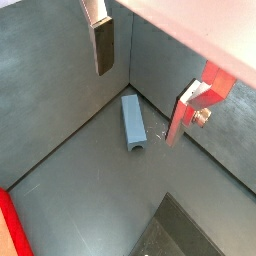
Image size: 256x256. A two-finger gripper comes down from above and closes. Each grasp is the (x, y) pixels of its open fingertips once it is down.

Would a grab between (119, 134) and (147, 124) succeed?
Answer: Yes

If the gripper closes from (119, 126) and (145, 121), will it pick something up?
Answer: Yes

